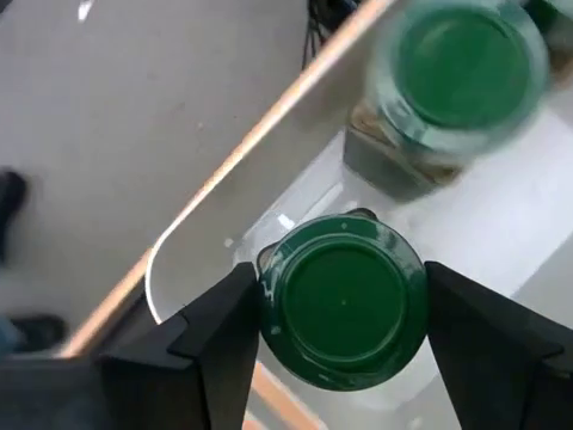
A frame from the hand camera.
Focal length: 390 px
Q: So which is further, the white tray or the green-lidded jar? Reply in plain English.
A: The white tray, I'd say.
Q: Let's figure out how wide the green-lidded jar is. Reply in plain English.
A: roughly 40 mm
